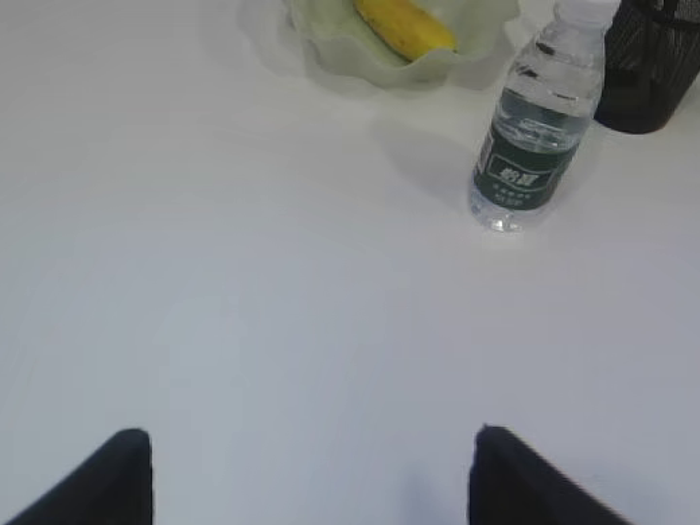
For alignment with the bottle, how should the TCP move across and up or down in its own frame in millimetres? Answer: 149 mm to the right and 44 mm up to line up with the bottle.
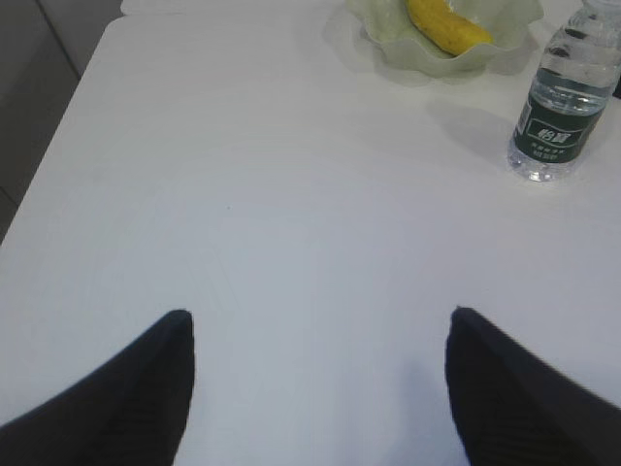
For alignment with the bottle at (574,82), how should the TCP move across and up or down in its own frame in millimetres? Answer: 196 mm to the right and 37 mm up to line up with the bottle at (574,82).
